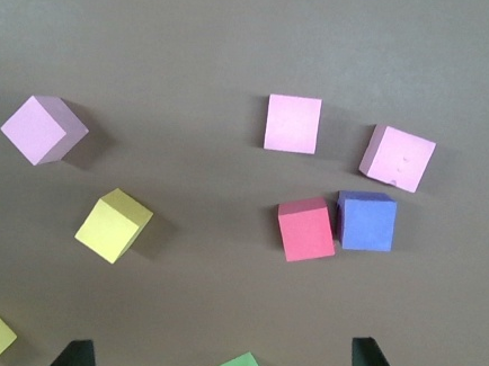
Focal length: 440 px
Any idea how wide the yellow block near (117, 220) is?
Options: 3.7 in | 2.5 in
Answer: 2.5 in
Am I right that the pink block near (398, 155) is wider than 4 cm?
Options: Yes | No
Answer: Yes
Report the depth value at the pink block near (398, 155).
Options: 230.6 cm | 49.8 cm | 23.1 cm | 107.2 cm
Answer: 49.8 cm
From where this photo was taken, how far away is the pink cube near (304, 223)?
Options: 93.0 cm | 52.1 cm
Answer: 52.1 cm
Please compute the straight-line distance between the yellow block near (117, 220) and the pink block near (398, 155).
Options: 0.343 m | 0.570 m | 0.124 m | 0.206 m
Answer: 0.343 m
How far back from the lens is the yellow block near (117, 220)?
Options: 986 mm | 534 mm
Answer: 534 mm
